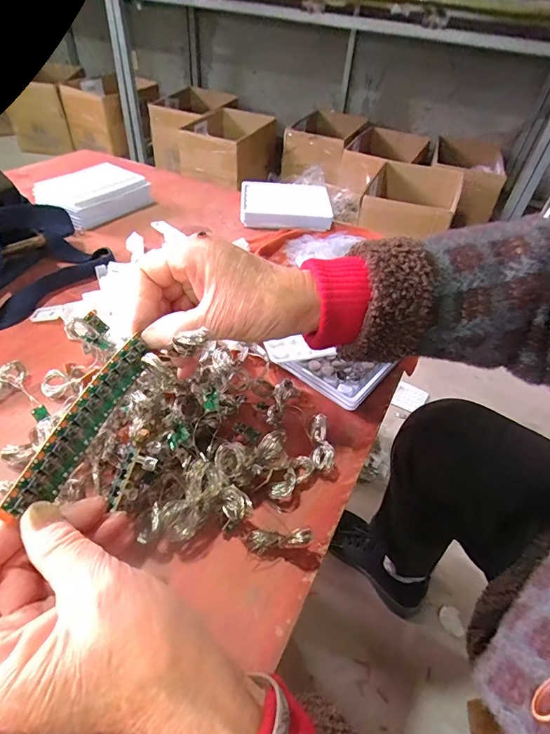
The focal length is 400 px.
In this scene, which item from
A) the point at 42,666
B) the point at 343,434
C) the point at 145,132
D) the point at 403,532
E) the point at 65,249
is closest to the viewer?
the point at 42,666

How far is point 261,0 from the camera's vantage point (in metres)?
1.446

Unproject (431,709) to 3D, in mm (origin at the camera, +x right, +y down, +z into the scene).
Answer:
(242, 529, 617)

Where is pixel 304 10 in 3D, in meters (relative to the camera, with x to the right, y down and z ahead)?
(0.101, -1.238, 1.384)

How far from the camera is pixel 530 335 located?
28.0 cm

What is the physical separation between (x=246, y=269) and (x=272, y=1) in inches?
67.23

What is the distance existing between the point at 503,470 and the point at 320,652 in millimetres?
466

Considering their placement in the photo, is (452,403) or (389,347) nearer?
(389,347)

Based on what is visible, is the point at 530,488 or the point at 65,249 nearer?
the point at 530,488

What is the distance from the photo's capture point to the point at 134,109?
75.32 inches

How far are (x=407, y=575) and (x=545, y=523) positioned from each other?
30.9cm

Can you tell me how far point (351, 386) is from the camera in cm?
35.0

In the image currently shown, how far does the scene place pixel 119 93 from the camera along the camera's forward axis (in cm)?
188.8

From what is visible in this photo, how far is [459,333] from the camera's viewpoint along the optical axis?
274 millimetres

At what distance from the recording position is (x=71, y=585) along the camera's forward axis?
0.531ft

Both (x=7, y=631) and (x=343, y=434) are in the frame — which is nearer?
(x=7, y=631)

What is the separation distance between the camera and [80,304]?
0.401 metres

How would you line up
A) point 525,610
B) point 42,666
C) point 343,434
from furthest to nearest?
point 343,434, point 525,610, point 42,666

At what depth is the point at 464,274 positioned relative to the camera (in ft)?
0.867

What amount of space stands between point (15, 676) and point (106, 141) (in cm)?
249.8

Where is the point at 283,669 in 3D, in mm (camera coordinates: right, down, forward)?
(14, 482, 635)

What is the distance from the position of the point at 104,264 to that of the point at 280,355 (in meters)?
0.245

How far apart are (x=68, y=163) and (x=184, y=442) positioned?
27.54 inches
